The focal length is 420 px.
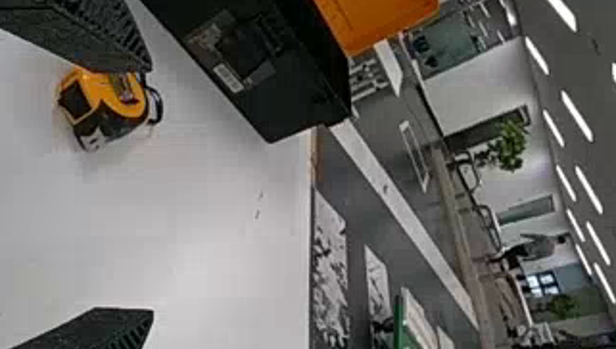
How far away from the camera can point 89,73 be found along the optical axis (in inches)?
14.07

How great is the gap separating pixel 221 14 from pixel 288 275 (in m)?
0.363

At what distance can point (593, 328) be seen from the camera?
10683 millimetres

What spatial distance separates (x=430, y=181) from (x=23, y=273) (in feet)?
24.600

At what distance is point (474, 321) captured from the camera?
628.2cm

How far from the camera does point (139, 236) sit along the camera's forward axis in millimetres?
387

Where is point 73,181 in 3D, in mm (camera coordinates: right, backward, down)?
(-198, -348, 6)

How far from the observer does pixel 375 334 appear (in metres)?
2.739

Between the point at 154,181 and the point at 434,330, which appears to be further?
the point at 434,330

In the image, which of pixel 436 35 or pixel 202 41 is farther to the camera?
pixel 436 35

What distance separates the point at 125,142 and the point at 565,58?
27.165 feet

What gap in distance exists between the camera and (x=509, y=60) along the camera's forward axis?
9.264 metres

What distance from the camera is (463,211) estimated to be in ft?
27.347

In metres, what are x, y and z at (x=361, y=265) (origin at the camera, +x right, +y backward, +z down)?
(0.383, -2.966, 0.654)

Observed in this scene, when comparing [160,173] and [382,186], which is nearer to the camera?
[160,173]

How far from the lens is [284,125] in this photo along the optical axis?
655mm

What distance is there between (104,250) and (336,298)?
7.281 ft
